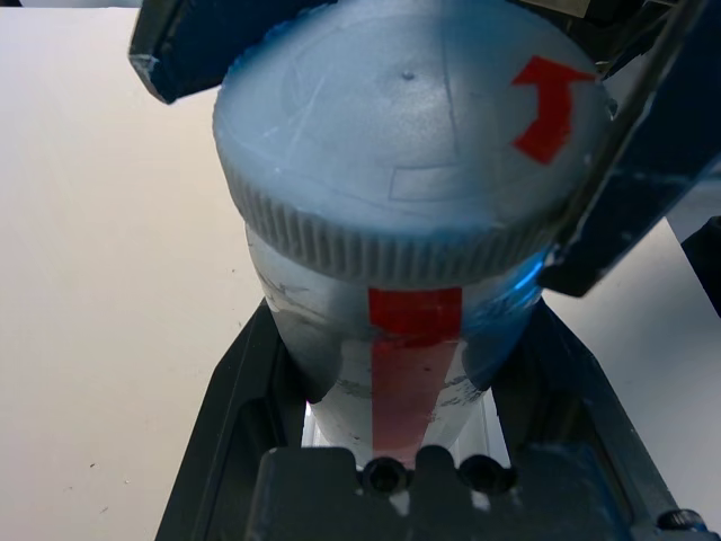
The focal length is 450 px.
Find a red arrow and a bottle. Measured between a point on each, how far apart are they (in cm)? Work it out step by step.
Red arrow: at (544, 138), depth ≈ 5.7 cm
Bottle: at (403, 141), depth ≈ 5.9 cm
Gap across the image ≈ 1.8 cm
Depth gap = 5.9 − 5.7 = 0.2 cm
Straight-line distance = √(gap across the image² + depth gap²) = √(1.8² + 0.2²) = 1.8 cm
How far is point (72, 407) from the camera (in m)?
0.21
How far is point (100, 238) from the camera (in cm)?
28.2
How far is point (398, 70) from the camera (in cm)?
6.4
